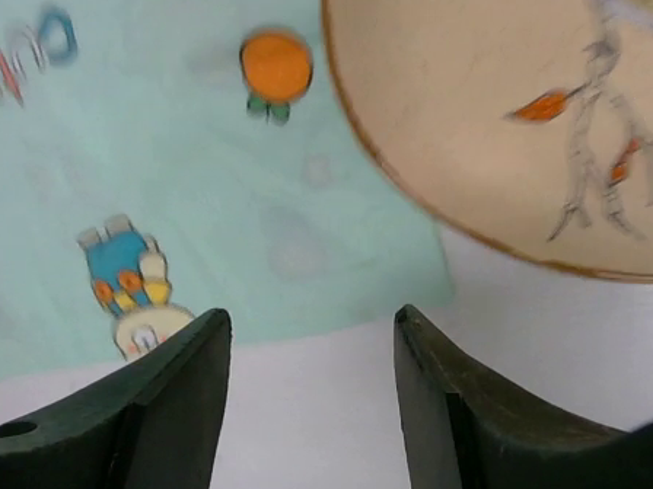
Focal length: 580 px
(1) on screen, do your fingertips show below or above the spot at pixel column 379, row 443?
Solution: above
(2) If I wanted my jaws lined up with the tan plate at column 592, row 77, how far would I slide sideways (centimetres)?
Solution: right by 10.2cm
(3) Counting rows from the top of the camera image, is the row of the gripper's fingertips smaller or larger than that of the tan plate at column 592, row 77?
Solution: larger
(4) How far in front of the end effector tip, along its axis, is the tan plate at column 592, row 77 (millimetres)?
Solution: 101mm
